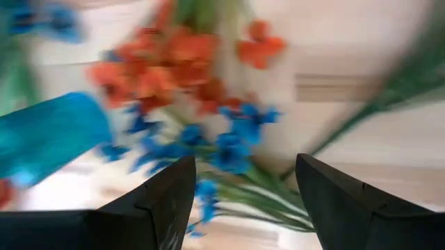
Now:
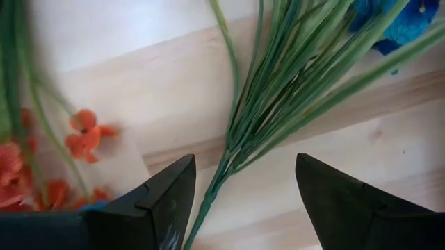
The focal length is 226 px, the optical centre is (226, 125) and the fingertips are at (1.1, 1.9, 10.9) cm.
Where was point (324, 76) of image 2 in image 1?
out of view
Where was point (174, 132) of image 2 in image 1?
[333, 60]
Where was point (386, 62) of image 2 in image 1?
out of view
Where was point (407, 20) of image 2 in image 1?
out of view
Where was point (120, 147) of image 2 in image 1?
[281, 62]
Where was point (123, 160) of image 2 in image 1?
[277, 75]
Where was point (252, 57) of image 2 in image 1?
out of view
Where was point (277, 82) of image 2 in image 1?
out of view
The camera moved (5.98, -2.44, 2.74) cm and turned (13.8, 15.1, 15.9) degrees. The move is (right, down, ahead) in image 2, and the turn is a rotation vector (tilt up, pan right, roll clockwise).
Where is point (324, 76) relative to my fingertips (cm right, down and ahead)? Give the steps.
Match in image 1: out of view, so can't triangulate
Depth ≈ 13.9 cm
Right of the camera = (x − centre x) × depth ÷ focal length = (324 − 226) × 13.9 ÷ 226 = 6.0 cm
Down from the camera = (y − centre y) × depth ÷ focal length = (76 − 125) × 13.9 ÷ 226 = -3.0 cm
Offset = (right, down, depth) − fingertips = (6.0, -3.0, 13.9) − (1.1, 1.9, 10.9) = (4.9, -4.9, 3.0) cm
Between the fingers? no
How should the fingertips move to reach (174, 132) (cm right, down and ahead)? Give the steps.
Match in image 1: (333, 60)
Lens distortion: small
Corrected for the turn = (333, 60) rotated by (-13.8, -15.1, -15.9) degrees = (252, 103)
Disparity in x = 252 − 174 = 78 px
Pixels from centre = 252 − 226 = 26 px
Depth = (focal length × move right − pixels from centre × move ahead) ÷ disparity = (226 × 5.98 − 26 × 2.74) ÷ 78 = (1351.48 − 71.24) ÷ 78 = 1280.24 ÷ 78 = 16.4 cm
Right of the camera = (x − centre x) × depth ÷ focal length = (174 − 226) × 16.4 ÷ 226 = -3.8 cm
Down from the camera = (y − centre y) × depth ÷ focal length = (132 − 125) × 16.4 ÷ 226 = 0.5 cm
Offset = (right, down, depth) − fingertips = (-3.8, 0.5, 16.4) − (1.1, 1.9, 10.9) = (-4.9, -1.4, 5.5) cm
Between the fingers? no
